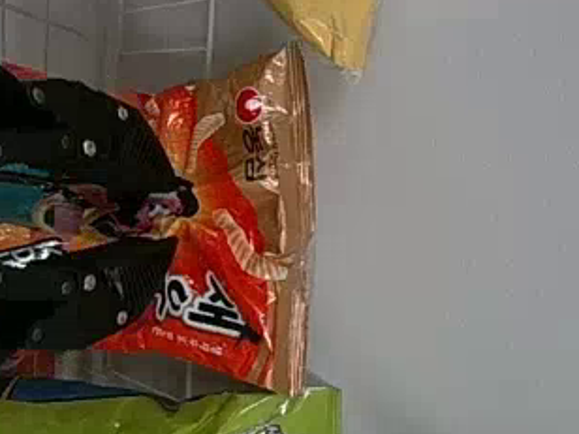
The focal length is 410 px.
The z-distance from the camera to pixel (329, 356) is 8.4 in.
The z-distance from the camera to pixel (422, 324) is 7.5 in.
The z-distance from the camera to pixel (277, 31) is 8.4 in.
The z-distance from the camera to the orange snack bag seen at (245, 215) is 6.8 in.
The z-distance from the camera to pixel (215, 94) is 6.9 in.
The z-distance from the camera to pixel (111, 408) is 7.9 in.
